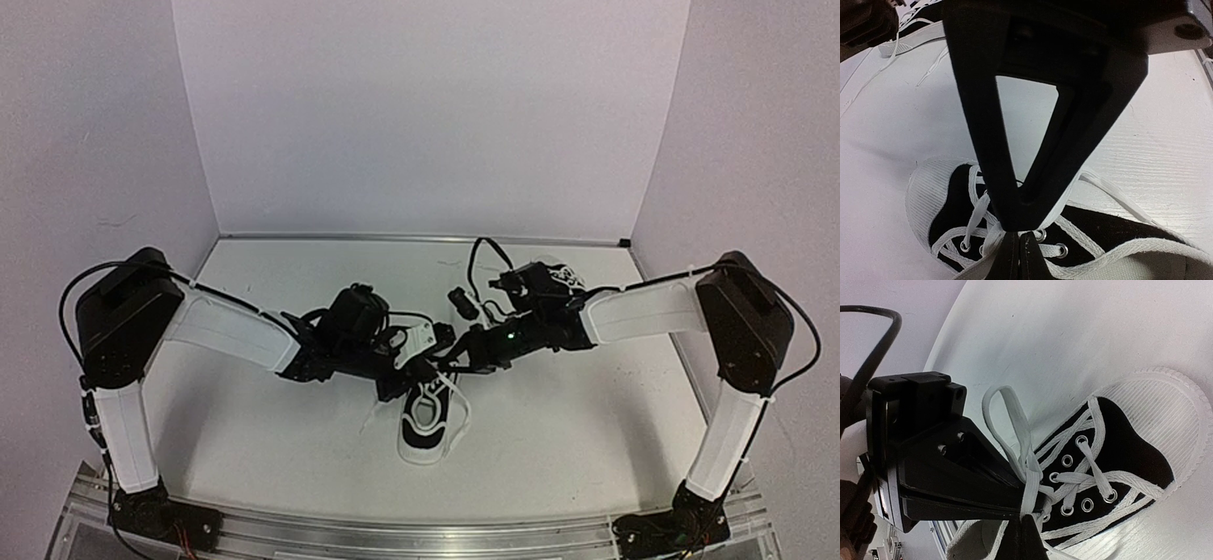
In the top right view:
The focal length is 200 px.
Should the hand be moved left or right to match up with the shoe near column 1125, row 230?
Right.
